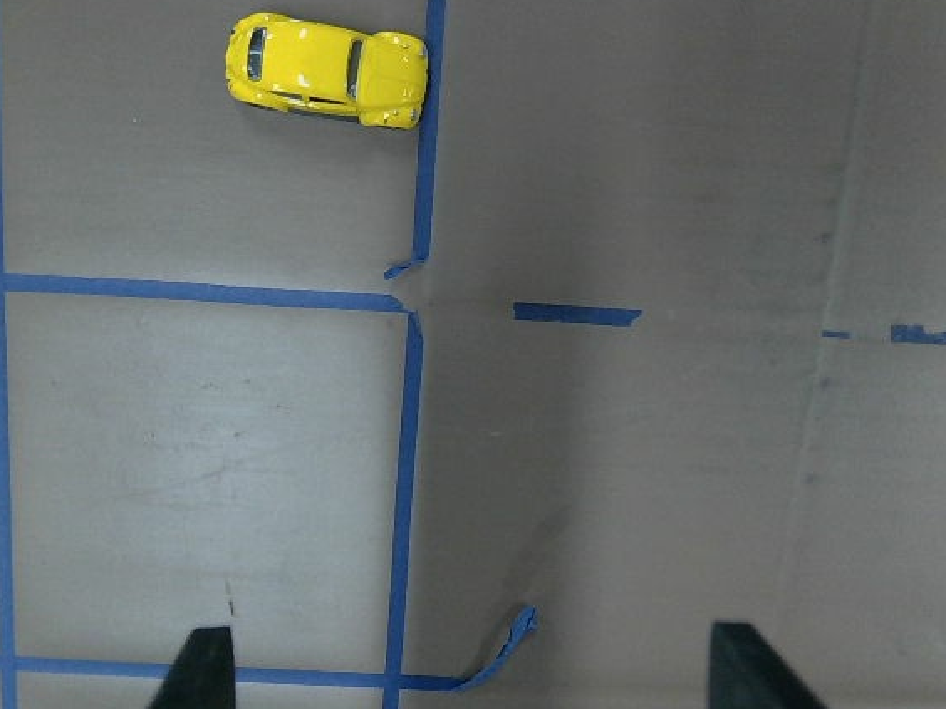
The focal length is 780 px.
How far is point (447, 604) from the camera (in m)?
0.485
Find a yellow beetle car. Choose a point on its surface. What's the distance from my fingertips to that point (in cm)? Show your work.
Where the fingertips would meet: pixel (475, 631), depth: about 16.0 cm
Yellow beetle car: pixel (285, 64), depth: about 39.6 cm
Forward = object depth - fingertip depth = 39.6 - 16.0 = 23.6 cm
Right of the fingertips: about -7.9 cm
Down from the fingertips: about -20.4 cm
Distance = sqrt(forward^2 + right^2 + down^2) = sqrt(23.6^2 + (-7.9)^2 + (-20.4)^2) = 32.2 cm
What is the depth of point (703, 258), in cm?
44.9
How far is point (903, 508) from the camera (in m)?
0.479
